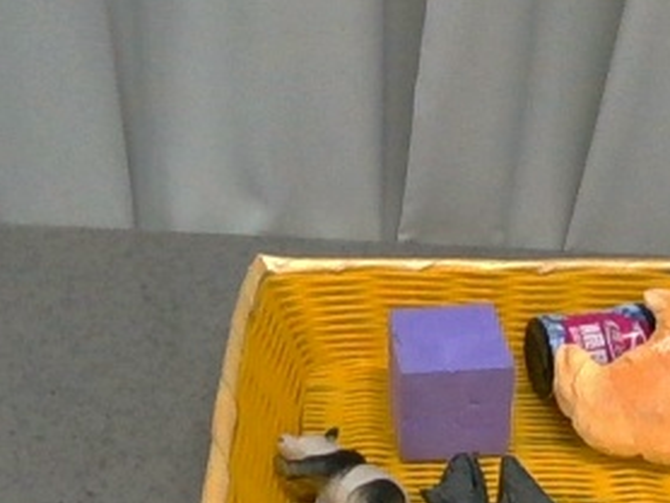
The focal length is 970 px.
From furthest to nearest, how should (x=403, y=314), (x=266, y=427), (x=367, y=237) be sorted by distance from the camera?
(x=367, y=237) → (x=403, y=314) → (x=266, y=427)

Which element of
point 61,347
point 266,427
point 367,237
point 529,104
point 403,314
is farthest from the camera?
point 367,237

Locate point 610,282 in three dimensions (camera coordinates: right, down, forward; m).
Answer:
(0.167, 0.019, 0.574)

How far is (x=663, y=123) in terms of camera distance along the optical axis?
64.8 centimetres

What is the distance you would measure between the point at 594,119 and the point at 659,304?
0.663 ft

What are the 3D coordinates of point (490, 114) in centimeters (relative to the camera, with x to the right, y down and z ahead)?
(10.5, -9.1, 64.9)

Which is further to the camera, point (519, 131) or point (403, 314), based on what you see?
point (519, 131)

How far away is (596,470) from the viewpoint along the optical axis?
49.4 centimetres

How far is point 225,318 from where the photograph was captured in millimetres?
624

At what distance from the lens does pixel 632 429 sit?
47.3 centimetres

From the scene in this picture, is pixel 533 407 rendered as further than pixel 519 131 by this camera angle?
No

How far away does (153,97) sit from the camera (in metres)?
0.695

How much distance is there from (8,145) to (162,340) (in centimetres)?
20.1

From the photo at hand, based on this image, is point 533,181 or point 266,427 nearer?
point 266,427

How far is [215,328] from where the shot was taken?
2.021ft

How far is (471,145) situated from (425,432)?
0.813 ft

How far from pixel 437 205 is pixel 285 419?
0.806ft

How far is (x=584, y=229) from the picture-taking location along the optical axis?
2.292 ft

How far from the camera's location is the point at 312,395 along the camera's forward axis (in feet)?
1.797

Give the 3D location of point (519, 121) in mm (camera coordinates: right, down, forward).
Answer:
(128, -89, 667)

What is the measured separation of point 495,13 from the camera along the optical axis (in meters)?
0.610

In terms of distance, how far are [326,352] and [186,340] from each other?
0.301 ft

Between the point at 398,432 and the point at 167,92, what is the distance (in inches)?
12.80
